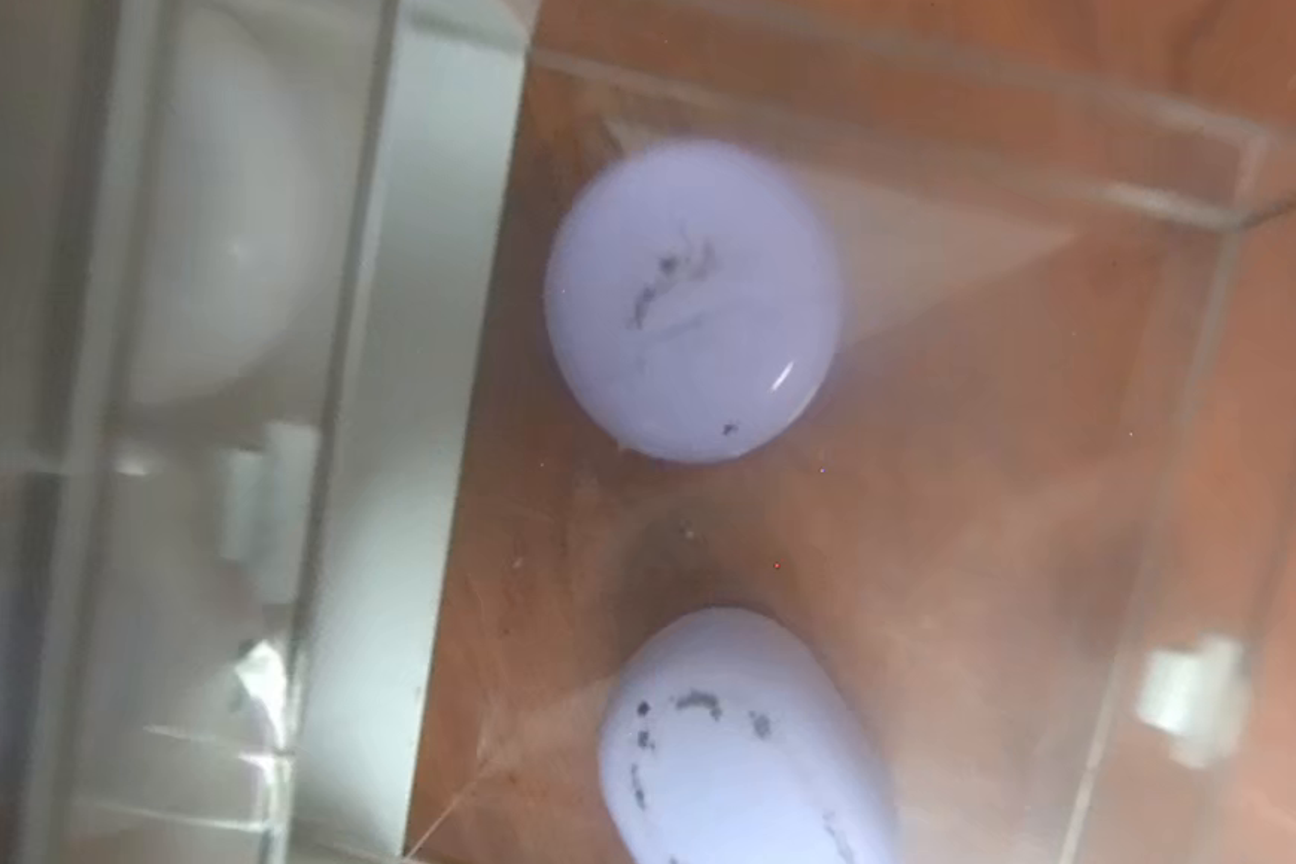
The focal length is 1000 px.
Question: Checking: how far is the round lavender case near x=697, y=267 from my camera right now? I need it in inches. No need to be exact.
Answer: 6 in

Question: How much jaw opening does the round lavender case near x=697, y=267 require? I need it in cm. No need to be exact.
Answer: 5 cm

